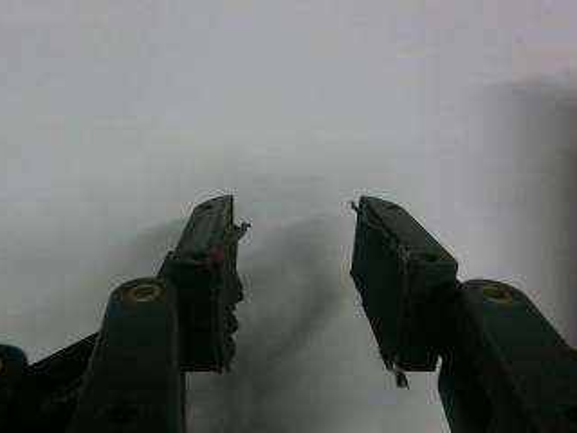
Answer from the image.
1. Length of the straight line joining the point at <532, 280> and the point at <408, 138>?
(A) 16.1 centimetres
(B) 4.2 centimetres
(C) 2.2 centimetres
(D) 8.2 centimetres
(D)
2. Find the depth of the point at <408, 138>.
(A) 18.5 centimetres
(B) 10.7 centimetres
(A)
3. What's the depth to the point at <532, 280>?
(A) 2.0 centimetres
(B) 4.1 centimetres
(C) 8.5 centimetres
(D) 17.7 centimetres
(D)
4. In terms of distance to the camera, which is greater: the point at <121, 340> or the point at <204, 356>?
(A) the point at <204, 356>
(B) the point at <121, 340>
(A)
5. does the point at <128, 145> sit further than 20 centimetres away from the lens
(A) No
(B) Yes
(A)
